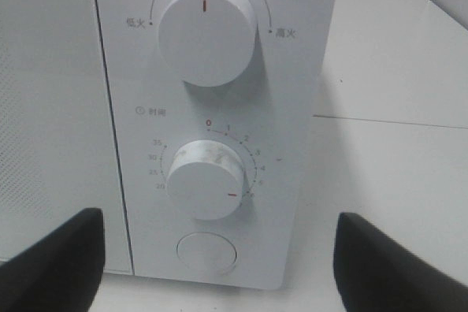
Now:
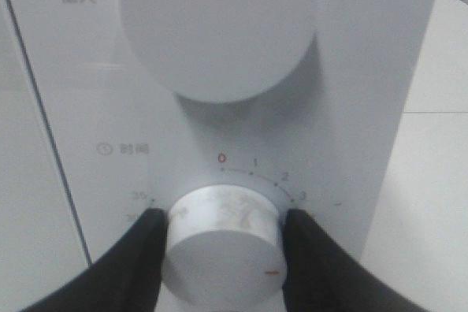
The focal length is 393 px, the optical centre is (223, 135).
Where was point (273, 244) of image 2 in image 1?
[235, 178]
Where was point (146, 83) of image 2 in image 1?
[168, 73]
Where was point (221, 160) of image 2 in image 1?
[208, 124]
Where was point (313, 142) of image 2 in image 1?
[262, 117]
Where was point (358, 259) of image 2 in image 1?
[293, 199]
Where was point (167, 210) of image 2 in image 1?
[174, 153]
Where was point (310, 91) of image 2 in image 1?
[260, 86]
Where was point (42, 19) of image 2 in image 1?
[116, 34]
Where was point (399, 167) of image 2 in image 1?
[368, 162]
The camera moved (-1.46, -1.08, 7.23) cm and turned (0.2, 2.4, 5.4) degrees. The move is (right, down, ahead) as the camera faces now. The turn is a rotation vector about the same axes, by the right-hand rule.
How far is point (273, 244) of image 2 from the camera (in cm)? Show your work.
In image 1: (235, 178)
Lens distortion: small
Without the rotation = (235, 178) rotated by (-0.2, -2.4, -5.4) degrees = (223, 179)
Disparity in y = 179 - 244 = -65 px
Pixels from centre = 179 - 135 = 44 px
Depth = (focal length × move down - pixels from centre × move ahead) / disparity = (393 × (-1.08) - 44 × 7.23) / (-65) = (-424.44 - 318.12) / (-65) = -742.56 / (-65) = 11.4 cm
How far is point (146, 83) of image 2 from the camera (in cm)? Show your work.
In image 1: (168, 73)
Lens distortion: small
Without the rotation = (168, 73) rotated by (-0.2, -2.4, -5.4) degrees = (146, 80)
Disparity in y = 80 - 83 = -3 px, too small to triangulate
Depth ≈ 9.5 cm
